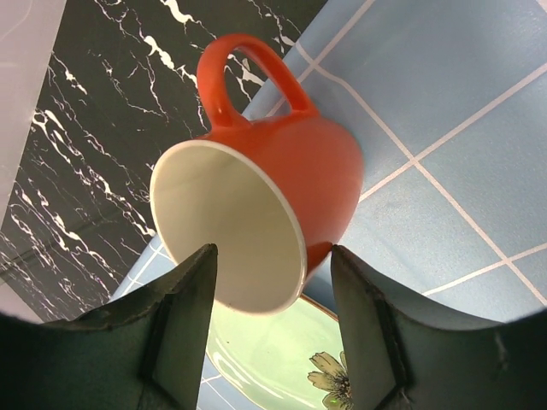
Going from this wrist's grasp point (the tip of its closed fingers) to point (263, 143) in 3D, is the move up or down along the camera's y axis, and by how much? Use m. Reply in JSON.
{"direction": "up", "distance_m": 0.045}

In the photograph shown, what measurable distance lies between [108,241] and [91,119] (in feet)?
0.512

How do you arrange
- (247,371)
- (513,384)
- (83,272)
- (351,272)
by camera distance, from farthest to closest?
(83,272) → (247,371) → (351,272) → (513,384)

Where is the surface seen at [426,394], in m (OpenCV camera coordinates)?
(0.028, 0.035, 0.062)

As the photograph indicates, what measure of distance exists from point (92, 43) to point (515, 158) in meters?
0.302

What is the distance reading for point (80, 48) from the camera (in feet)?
0.884

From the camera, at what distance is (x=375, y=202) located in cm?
21.6

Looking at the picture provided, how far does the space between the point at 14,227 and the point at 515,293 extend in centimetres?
63.7

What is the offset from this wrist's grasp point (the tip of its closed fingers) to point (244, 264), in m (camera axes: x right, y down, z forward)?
(-0.015, 0.009, 0.022)

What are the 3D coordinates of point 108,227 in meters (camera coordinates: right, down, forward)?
(-0.193, 0.022, 0.383)

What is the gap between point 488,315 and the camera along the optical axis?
0.715 ft

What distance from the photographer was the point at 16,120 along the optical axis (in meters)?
0.340

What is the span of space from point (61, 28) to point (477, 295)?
37.1 cm

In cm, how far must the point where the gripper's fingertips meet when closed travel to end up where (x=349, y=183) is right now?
5.4

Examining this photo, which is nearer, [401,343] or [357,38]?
[401,343]

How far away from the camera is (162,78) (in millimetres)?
247

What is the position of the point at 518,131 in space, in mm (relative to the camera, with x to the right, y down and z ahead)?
(118, -38, 162)

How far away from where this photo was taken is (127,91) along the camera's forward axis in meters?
0.269

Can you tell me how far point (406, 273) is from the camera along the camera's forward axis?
0.231m

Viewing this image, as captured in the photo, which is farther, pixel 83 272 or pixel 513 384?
pixel 83 272

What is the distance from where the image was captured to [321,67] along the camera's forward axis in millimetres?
189

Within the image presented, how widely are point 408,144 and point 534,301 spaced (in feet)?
0.407

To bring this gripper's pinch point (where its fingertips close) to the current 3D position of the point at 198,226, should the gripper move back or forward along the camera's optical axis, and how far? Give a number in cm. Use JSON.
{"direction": "forward", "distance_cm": 2.3}

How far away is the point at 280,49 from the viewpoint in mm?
198

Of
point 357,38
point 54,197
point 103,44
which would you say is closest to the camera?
point 357,38

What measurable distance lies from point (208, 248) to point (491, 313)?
0.633 feet

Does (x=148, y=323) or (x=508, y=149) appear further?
(x=508, y=149)
